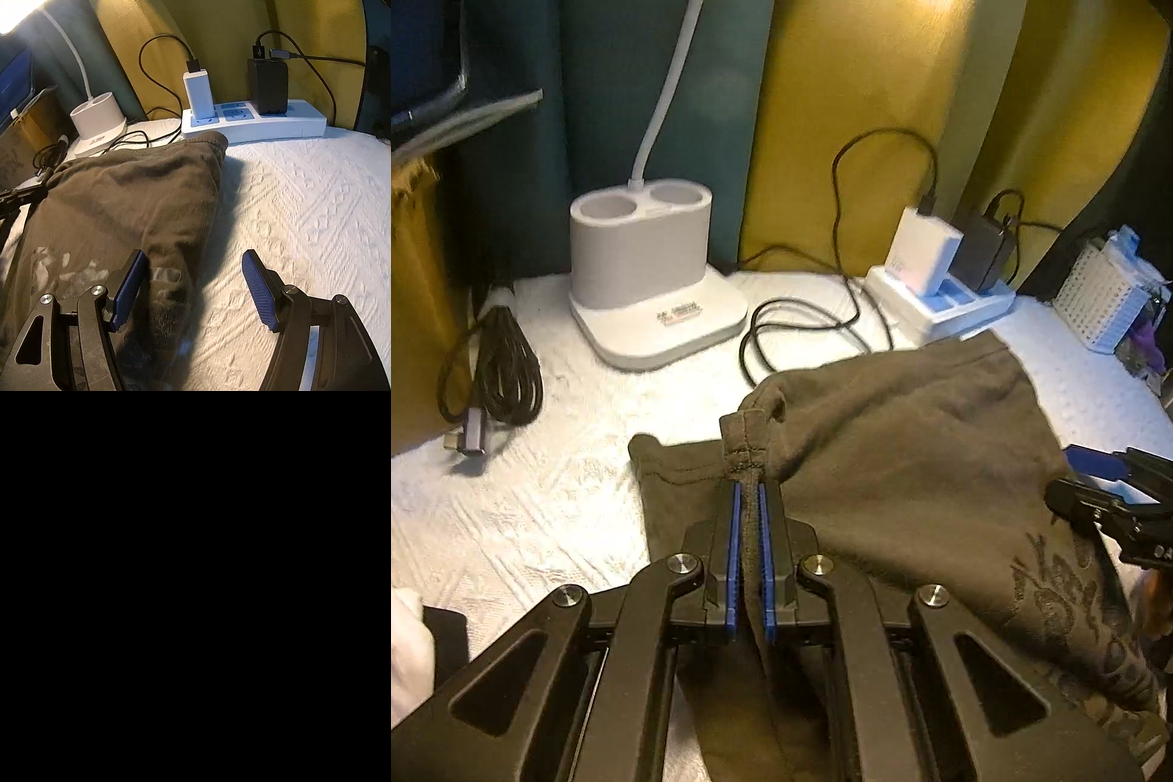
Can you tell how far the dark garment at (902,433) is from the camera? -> approximately 6.0 inches
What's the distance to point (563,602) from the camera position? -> approximately 2.2 inches
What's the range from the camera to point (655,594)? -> approximately 2.5 inches
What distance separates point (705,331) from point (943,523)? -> approximately 6.3 inches
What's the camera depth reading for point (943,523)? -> approximately 5.3 inches
